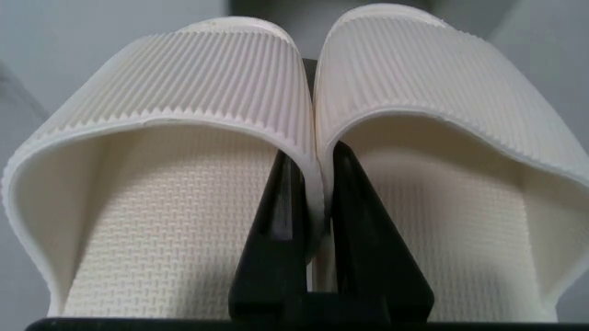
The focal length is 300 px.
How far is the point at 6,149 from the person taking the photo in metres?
0.256

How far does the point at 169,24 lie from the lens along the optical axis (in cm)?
16.4

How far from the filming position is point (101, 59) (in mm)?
182

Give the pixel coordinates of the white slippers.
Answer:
(184,211)
